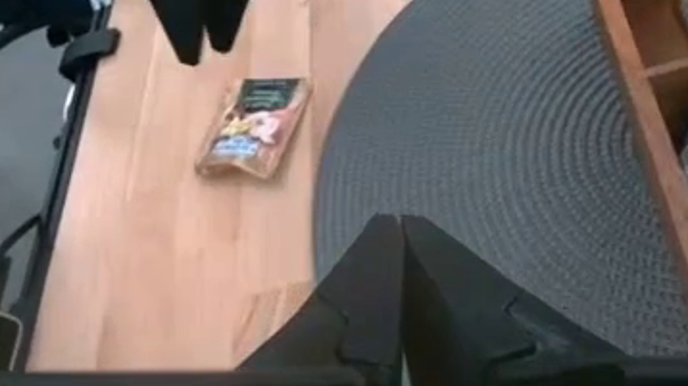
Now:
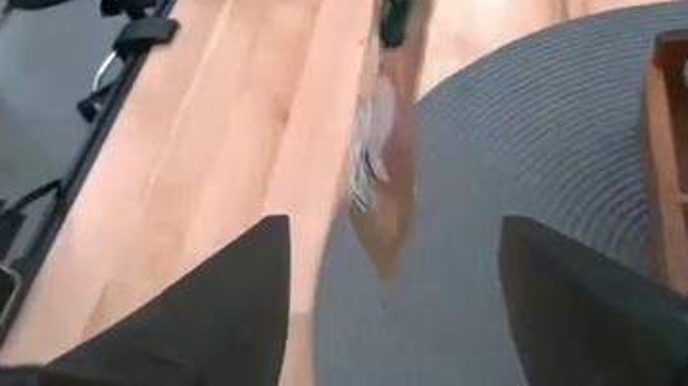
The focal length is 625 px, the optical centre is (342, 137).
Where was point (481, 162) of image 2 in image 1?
[446, 90]
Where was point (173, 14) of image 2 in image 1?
[112, 23]
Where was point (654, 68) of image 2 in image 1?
out of view
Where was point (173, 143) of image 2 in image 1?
[141, 149]
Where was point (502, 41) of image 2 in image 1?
out of view
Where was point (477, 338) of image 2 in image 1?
hidden
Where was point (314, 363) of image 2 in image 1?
hidden
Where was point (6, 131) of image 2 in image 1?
out of view
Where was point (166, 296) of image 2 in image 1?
on the gripper
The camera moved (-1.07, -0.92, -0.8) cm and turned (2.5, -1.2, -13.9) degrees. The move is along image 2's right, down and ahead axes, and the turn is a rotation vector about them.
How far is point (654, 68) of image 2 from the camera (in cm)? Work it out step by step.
Same point in image 1: out of view, so can't triangulate
Depth ≈ 29.4 cm
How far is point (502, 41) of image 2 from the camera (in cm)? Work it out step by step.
Same point in image 1: out of view, so can't triangulate
Depth ≈ 40.9 cm
